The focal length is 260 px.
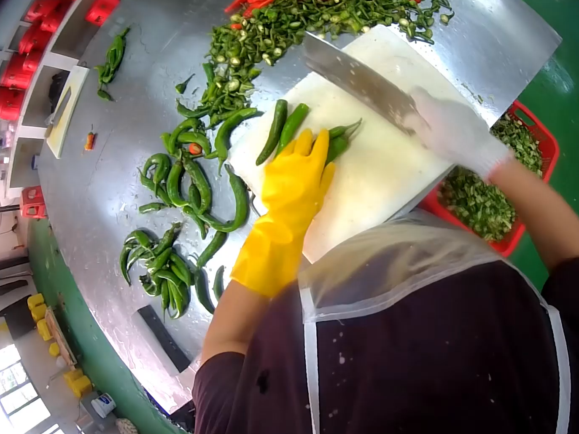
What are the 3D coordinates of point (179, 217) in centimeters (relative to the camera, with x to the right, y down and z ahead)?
(-27.4, -0.2, 60.4)

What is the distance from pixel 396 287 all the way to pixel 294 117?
368 mm

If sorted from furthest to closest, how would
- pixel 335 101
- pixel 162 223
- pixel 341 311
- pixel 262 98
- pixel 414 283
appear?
pixel 162 223
pixel 262 98
pixel 335 101
pixel 341 311
pixel 414 283

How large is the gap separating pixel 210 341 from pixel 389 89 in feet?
1.351

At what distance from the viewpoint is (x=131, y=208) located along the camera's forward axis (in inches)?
26.41

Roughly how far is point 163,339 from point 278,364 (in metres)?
0.620

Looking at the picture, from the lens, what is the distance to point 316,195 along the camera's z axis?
0.392m

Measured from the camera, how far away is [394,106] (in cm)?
32.3

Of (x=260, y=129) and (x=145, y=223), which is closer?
(x=260, y=129)

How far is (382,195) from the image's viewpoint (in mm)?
435

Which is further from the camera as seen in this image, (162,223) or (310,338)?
(162,223)

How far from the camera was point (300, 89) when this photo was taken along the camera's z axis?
18.26 inches

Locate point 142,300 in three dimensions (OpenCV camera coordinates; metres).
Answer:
(-0.469, 0.247, 0.684)

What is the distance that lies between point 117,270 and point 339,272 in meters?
0.810

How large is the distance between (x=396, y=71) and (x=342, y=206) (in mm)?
280

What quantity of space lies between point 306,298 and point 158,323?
0.658 meters

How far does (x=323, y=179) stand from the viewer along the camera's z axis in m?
0.413

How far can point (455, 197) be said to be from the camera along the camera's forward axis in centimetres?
79.9

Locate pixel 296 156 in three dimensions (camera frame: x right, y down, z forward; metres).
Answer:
(0.009, -0.093, 0.391)

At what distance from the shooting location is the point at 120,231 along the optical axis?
2.285 ft

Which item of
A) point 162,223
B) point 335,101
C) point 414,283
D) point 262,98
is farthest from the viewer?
point 162,223

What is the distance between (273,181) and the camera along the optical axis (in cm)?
39.9
